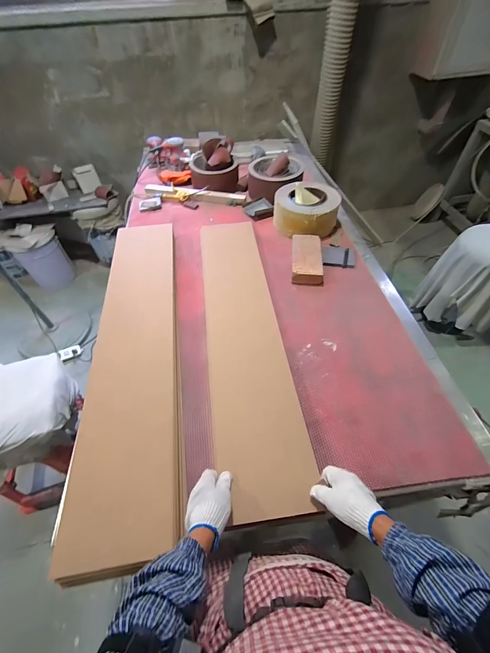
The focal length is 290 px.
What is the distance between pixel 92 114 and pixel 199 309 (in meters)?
1.638

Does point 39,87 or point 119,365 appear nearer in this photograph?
point 119,365

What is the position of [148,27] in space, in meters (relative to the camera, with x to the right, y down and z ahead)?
(-0.501, -1.549, 1.485)

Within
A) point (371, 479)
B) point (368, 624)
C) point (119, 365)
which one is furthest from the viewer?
point (119, 365)

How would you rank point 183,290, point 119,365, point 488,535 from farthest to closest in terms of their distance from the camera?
point 488,535
point 183,290
point 119,365

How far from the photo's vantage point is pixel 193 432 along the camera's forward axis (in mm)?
693

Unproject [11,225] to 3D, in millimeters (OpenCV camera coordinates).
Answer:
(-1561, -673, 1921)

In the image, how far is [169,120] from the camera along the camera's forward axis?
6.021ft

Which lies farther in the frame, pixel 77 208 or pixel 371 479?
pixel 77 208

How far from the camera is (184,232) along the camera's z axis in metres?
1.179

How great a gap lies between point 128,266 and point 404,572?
3.219ft

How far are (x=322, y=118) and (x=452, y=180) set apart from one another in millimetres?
1166

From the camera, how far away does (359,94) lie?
71.88 inches

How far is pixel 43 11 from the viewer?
1.371 meters

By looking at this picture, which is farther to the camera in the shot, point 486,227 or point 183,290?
point 486,227

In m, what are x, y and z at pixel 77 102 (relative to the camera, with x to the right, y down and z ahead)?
(-0.968, -1.295, 1.660)

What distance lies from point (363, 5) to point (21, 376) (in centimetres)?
235.5

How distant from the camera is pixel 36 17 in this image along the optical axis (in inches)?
53.32

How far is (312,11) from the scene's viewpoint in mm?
1483

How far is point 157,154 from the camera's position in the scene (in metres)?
1.489

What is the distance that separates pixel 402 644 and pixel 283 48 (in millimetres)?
2232

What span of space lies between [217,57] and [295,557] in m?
2.189

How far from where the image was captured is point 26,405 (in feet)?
3.100
